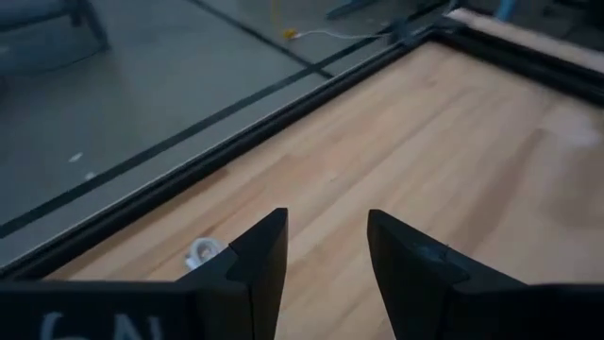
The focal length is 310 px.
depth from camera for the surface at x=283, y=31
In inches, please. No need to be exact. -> 97
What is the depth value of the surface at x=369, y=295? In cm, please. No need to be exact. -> 28
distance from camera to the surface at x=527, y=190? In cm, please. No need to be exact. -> 37
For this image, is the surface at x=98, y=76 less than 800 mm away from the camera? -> no
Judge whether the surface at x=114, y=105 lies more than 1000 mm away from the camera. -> yes
